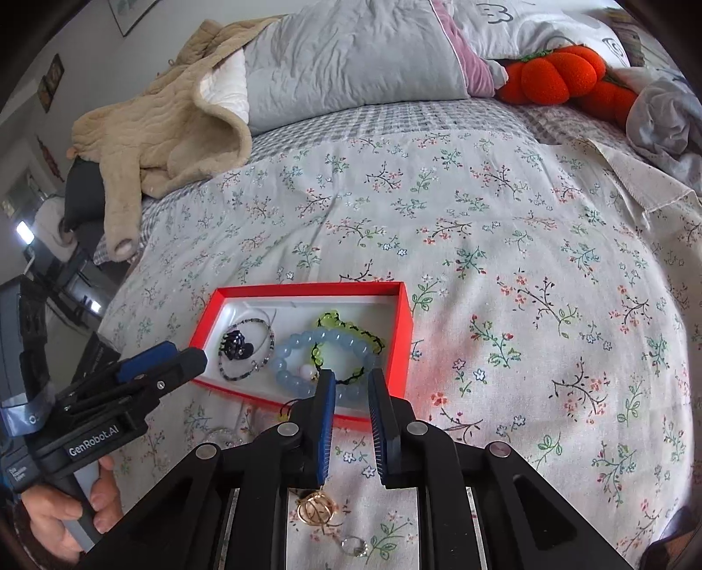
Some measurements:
For my depth test, please say which of the spot at pixel (316, 192) and the spot at pixel (243, 299) is the farther object.

The spot at pixel (316, 192)

What's the camera's distance to the spot at pixel (560, 325)? Round it.

0.17 meters

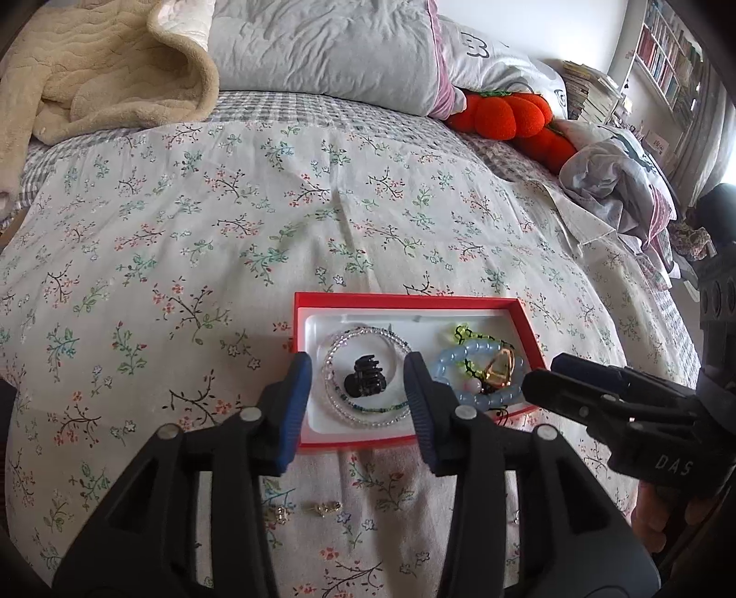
For my depth test, please say which of the spot at pixel (151, 367) and the spot at pixel (413, 256) is the farther object.

The spot at pixel (413, 256)

What's the camera's distance to the spot at pixel (465, 367)? Round it.

0.18 meters

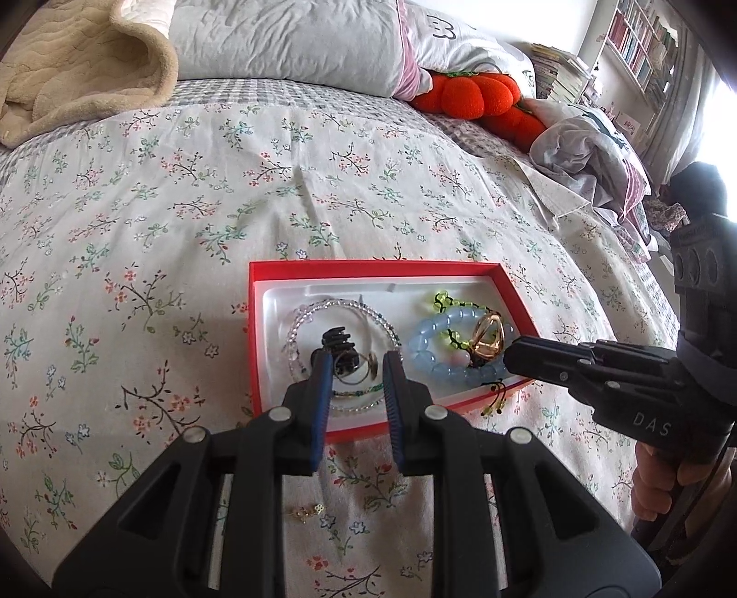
For my depth test, please say which of the spot at pixel (511, 76) and the spot at pixel (561, 194) is the farther object.

The spot at pixel (511, 76)

What's the camera's distance to the spot at pixel (429, 137)? Round it.

0.42 meters

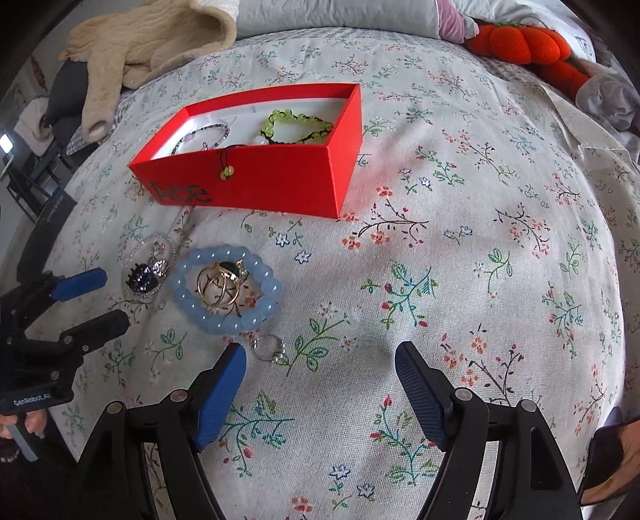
For my depth test, please say which of the spot at pixel (160, 159) and the spot at pixel (220, 117) is the farther object.

The spot at pixel (220, 117)

What's the camera's distance to the spot at pixel (289, 282)? Round it.

0.14 meters

